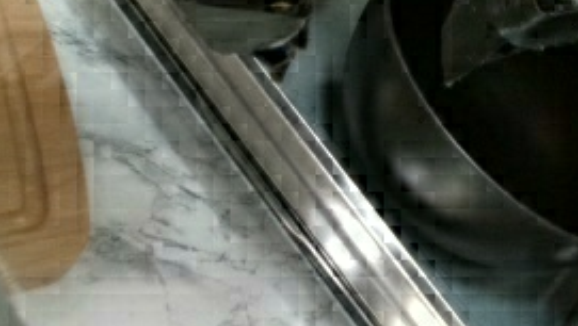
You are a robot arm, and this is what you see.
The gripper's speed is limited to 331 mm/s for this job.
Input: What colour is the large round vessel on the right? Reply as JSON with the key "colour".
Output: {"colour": "black"}
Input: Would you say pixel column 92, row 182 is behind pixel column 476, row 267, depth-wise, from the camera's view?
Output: No.
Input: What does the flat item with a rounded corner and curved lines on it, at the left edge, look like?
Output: It looks like part of a cutting board.
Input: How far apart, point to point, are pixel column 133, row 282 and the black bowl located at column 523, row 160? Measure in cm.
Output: 22.9
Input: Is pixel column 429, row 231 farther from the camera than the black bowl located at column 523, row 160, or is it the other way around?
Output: black bowl located at column 523, row 160
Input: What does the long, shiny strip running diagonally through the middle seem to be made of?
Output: Polished metal
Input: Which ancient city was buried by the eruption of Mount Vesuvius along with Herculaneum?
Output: Pompeii
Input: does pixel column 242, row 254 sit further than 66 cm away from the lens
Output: No.
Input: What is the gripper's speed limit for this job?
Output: The gripper's speed limit is 331 mm/s.
